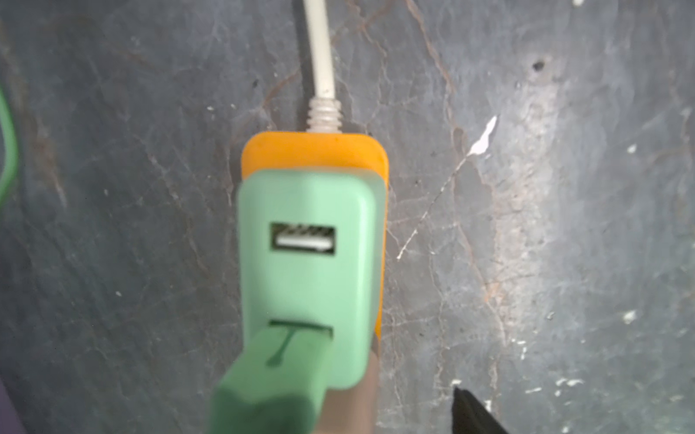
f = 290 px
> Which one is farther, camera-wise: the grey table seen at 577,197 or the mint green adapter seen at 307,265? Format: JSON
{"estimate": "grey table"}
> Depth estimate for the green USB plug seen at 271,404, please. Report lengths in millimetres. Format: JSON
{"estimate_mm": 36}
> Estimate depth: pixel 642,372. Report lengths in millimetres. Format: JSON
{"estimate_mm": 129}
